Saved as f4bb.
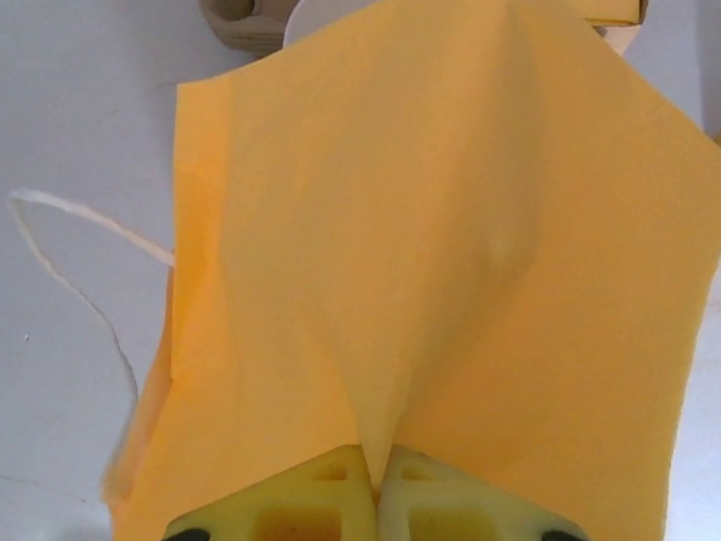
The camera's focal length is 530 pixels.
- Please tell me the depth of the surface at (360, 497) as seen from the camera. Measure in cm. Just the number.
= 7.2
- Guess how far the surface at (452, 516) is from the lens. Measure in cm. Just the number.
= 7.1
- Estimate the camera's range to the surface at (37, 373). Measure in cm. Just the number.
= 43.9
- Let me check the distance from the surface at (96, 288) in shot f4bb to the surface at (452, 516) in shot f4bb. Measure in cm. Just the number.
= 44.6
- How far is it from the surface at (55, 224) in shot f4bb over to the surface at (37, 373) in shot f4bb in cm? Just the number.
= 12.8
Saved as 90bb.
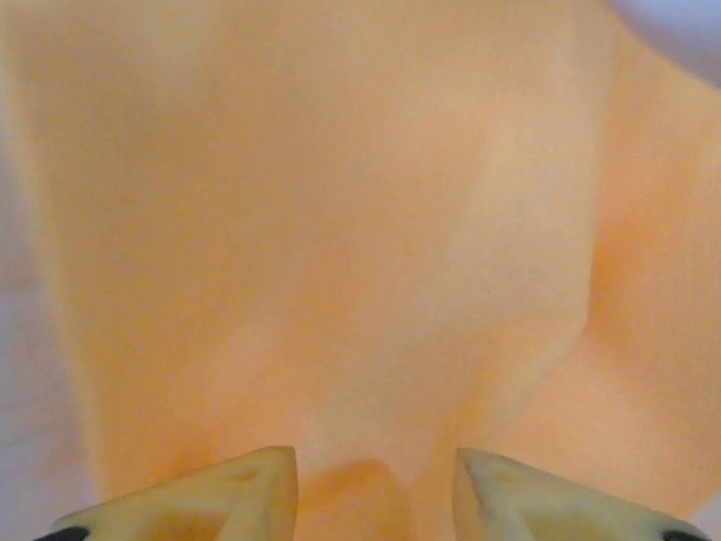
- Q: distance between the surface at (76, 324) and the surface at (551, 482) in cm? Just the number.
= 10.0
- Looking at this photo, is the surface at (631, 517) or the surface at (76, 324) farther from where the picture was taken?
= surface at (76, 324)
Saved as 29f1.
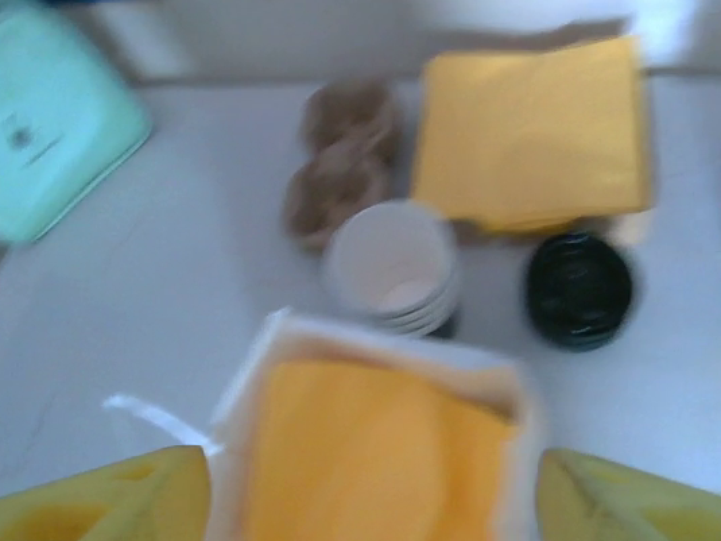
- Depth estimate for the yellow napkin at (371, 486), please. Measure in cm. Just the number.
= 26.9
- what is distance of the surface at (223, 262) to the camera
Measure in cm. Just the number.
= 62.3
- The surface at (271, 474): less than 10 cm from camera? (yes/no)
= No
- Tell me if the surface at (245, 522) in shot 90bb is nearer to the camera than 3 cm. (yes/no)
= No
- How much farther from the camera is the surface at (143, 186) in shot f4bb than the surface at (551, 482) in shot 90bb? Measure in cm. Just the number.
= 38.7
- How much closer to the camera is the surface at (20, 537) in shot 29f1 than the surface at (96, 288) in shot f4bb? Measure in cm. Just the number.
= 38.3
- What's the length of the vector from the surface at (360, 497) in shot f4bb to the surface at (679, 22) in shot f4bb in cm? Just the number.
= 52.7
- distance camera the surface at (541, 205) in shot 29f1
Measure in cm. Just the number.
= 47.2
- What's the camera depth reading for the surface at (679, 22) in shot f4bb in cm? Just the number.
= 45.0
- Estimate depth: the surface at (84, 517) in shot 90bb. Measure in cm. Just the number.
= 6.7
